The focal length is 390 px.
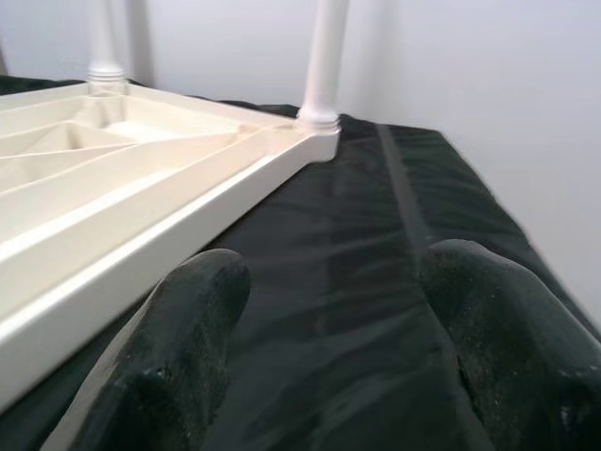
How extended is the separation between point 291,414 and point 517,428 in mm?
107

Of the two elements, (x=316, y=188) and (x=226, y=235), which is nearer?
(x=226, y=235)

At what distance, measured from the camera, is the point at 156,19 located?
536 millimetres

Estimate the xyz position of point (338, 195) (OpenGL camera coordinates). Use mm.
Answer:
(35, 28, -359)

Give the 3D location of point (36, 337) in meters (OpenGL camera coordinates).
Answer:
(-0.107, -0.045, -0.155)

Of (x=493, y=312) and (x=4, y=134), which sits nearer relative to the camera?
(x=493, y=312)

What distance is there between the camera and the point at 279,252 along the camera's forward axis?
26.4 cm

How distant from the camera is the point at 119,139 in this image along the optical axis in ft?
1.229

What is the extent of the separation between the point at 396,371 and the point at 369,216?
170 mm

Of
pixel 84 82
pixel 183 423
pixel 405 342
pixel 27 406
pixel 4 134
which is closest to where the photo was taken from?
pixel 183 423

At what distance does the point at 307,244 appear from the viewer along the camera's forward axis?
0.279m

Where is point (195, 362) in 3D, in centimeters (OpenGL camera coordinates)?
(-1.8, -2.4, -6.6)

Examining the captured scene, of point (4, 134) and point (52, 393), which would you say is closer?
point (52, 393)

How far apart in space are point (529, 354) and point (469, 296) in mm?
19

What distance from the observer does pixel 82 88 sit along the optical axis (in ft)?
1.632

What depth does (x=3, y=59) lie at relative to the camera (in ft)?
1.923

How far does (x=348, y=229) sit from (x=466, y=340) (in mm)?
225

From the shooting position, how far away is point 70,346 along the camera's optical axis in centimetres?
16.8

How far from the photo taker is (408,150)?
0.497m

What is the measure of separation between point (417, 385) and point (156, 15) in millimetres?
575

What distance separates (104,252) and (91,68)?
0.454 m

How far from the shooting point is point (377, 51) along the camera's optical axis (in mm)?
485

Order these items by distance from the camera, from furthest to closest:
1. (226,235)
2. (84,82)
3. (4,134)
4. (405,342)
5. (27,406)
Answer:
(84,82)
(4,134)
(226,235)
(405,342)
(27,406)
